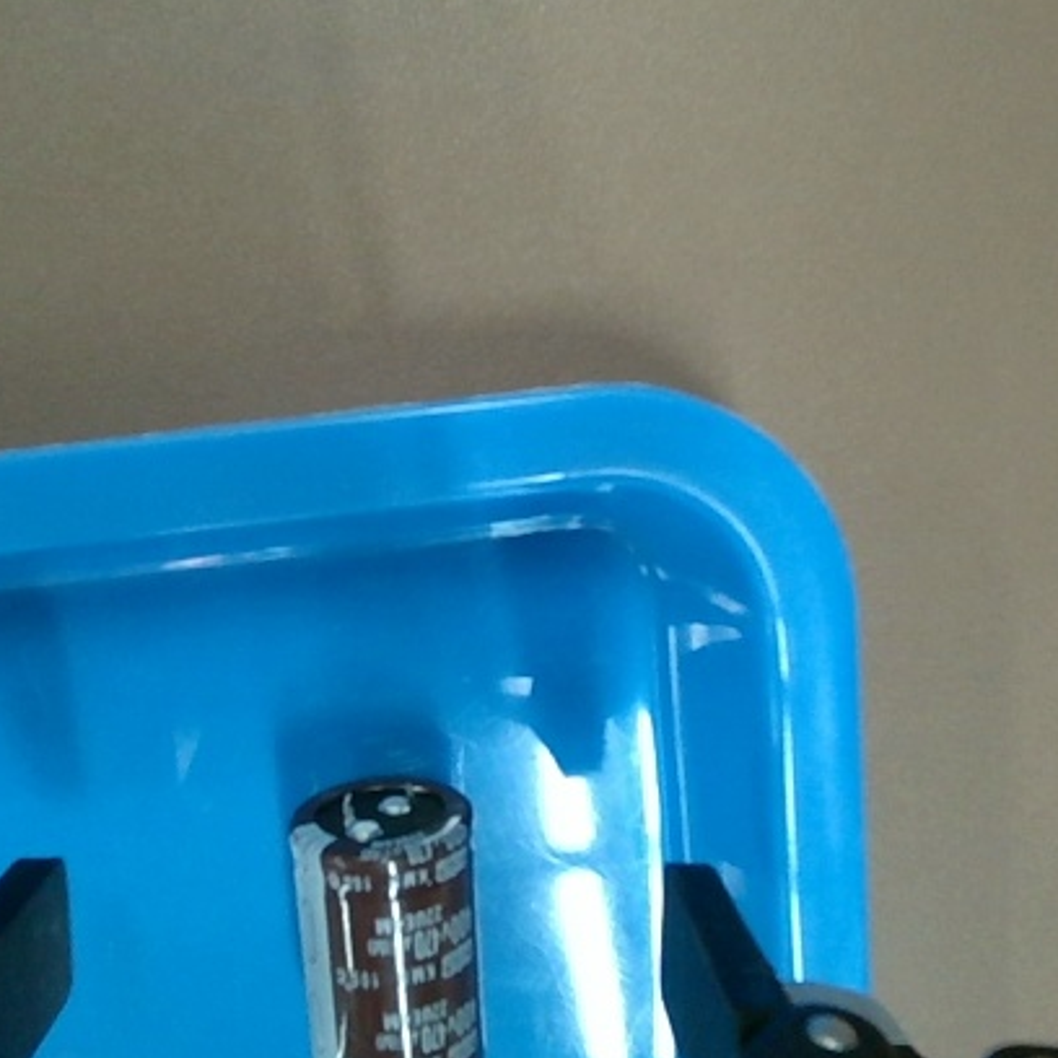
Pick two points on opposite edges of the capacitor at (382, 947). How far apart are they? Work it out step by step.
Real size ≈ 2.7 cm
Opposite edges: (305, 952), (475, 943)
Size in the image = √((475 - 305)² + (952 - 943)²) = 170 px
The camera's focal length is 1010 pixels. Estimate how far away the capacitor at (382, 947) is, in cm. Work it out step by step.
Distance from the camera = focal length × real size / size in the image = 1010 × 2.7 / 170 = 16.0 cm
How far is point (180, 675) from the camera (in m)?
0.17
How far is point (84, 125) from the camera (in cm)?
16.2
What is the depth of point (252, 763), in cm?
17.8
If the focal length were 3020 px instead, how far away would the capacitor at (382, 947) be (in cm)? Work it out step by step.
Distance from the camera = focal length × real size / size in the image = 3020 × 2.7 / 170 = 48.0 cm
